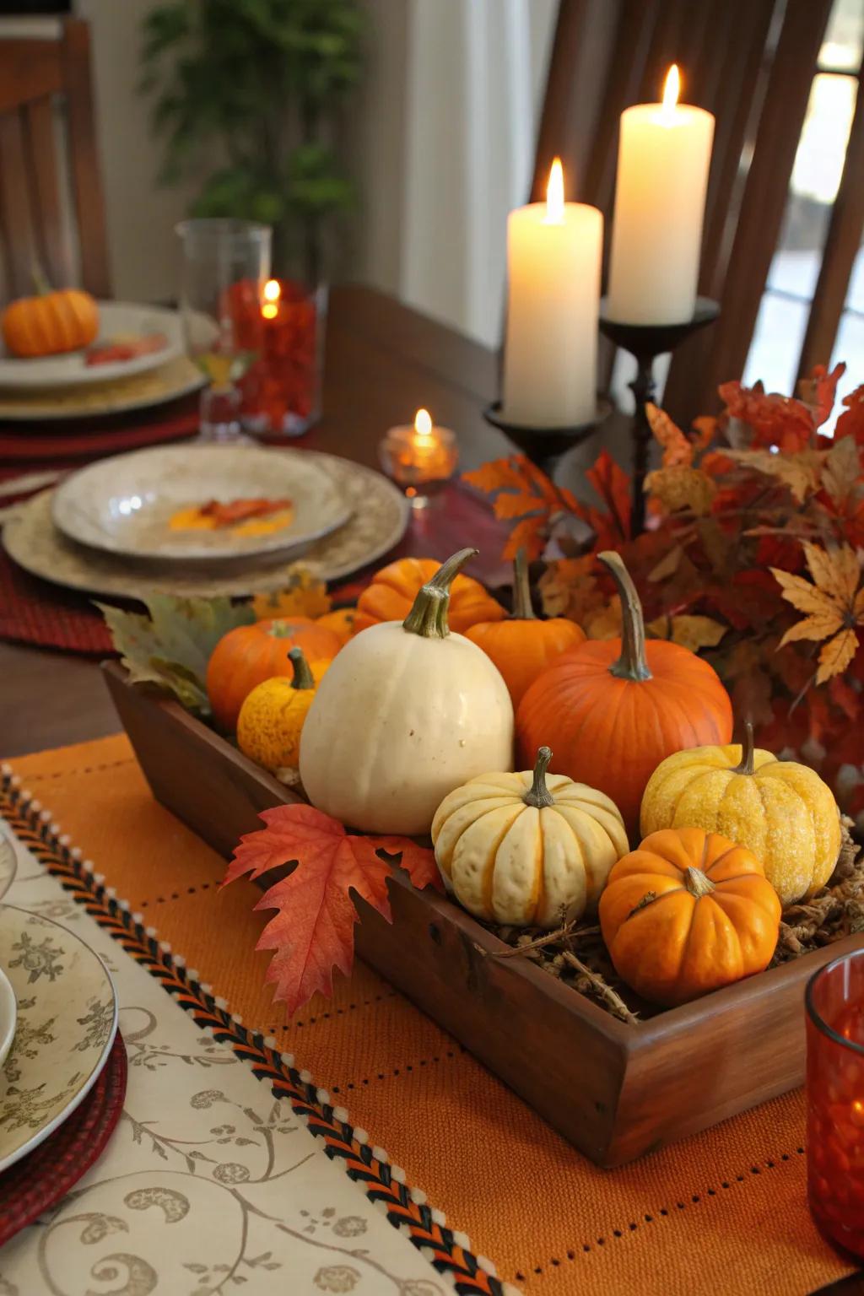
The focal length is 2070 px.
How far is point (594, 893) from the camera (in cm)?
105.2
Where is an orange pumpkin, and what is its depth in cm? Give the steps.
Location: (623, 706)
Edges: (525, 766), (699, 657)
Apparent span = sqrt((699 - 525)^2 + (766 - 657)^2) = 205 px
Real span: about 11.3 cm
Distance from the camera = focal length * real span / apparent span = 2070 * 11.3 / 205 = 114.1 cm
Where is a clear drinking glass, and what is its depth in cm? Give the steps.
Location: (223, 311)
Edges: (220, 438), (225, 220)
Apparent span = sqrt((225 - 220)^2 + (438 - 220)^2) = 218 px
Real span: about 18.8 cm
Distance from the camera = focal length * real span / apparent span = 2070 * 18.8 / 218 = 178.5 cm
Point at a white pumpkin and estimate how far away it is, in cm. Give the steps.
Location: (406, 718)
Edges: (346, 822), (476, 550)
Apparent span = sqrt((476 - 346)^2 + (822 - 550)^2) = 301 px
Real span: about 16.2 cm
Distance from the camera = focal length * real span / apparent span = 2070 * 16.2 / 301 = 111.4 cm
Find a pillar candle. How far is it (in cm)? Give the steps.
Location: (551, 311)
Edges: (548, 425), (556, 159)
Apparent span = sqrt((556 - 548)^2 + (425 - 159)^2) = 266 px
Real span: about 17.3 cm
Distance from the camera = focal length * real span / apparent span = 2070 * 17.3 / 266 = 134.6 cm
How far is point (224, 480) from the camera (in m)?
1.70
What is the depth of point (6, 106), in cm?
239.4
